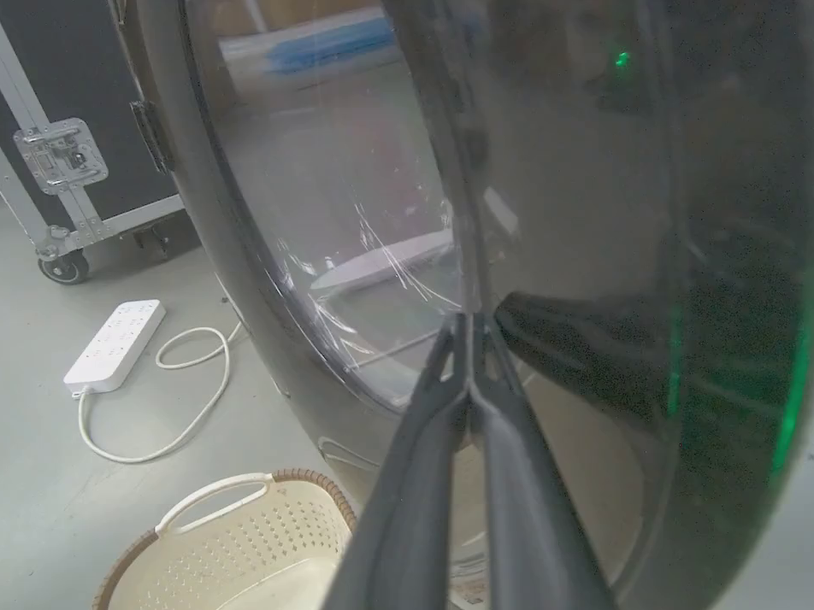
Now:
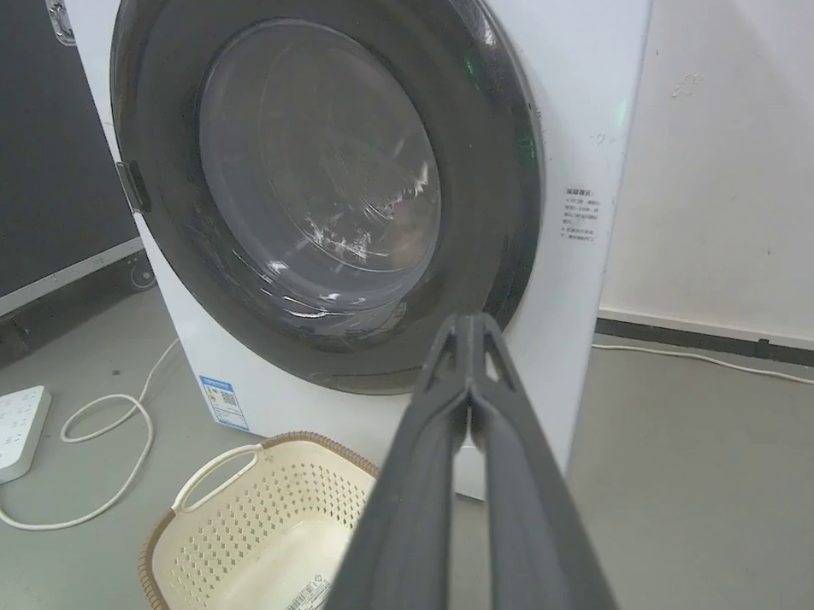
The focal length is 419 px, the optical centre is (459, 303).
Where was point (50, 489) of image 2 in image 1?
[128, 414]
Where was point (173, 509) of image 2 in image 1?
[156, 530]
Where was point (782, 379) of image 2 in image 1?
out of view
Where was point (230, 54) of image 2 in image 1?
out of view
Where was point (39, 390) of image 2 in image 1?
[155, 304]
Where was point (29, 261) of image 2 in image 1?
[167, 174]
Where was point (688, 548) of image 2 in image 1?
out of view
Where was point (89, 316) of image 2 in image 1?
hidden
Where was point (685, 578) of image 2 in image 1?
out of view
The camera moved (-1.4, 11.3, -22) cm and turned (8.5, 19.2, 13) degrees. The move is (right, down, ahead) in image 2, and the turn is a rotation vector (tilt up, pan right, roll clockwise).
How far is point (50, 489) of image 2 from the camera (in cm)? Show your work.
Match in image 1: (128, 414)
Lens distortion: too large to triangulate
Estimated depth ≈ 66.1 cm
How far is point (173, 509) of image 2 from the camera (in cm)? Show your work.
Match in image 1: (156, 530)
Lens distortion: too large to triangulate
Estimated depth ≈ 46.5 cm
